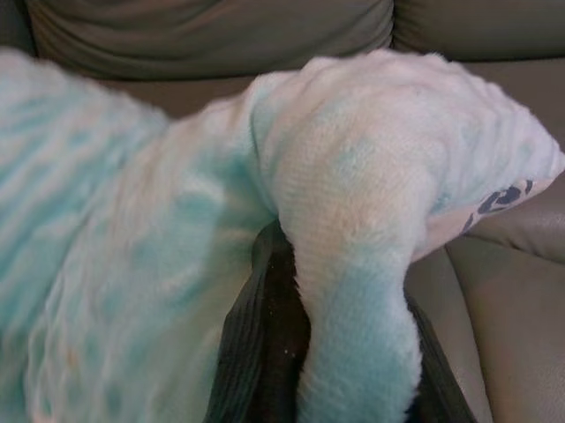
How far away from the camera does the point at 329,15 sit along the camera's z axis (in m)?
0.45

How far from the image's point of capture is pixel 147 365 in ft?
0.29

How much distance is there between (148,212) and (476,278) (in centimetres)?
30.4

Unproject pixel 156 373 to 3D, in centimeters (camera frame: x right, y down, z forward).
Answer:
(-3.0, 4.0, 8.7)

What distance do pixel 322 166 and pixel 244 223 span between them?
0.136ft

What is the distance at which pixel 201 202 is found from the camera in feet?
0.33

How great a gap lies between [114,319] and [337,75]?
0.09 meters

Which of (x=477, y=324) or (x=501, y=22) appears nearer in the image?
(x=477, y=324)

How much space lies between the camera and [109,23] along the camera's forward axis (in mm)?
464

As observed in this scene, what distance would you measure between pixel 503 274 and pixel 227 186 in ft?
1.02

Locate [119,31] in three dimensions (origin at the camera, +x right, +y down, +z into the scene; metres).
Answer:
(-0.210, -0.227, 0.467)

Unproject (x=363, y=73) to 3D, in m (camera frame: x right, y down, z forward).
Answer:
(0.022, -0.036, 0.098)

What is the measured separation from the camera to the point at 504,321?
291 millimetres

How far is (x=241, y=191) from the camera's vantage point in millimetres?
101

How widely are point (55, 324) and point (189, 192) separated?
0.201 feet

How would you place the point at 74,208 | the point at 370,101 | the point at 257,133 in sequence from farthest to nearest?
the point at 74,208
the point at 257,133
the point at 370,101

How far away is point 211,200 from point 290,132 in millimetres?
33

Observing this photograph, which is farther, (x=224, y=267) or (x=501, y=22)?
(x=501, y=22)

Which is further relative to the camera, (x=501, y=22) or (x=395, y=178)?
(x=501, y=22)

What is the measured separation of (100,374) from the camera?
0.10 metres

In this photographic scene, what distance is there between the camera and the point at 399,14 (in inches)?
18.77

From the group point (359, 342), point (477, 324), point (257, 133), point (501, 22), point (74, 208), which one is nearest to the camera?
point (359, 342)

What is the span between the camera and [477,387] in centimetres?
26.2
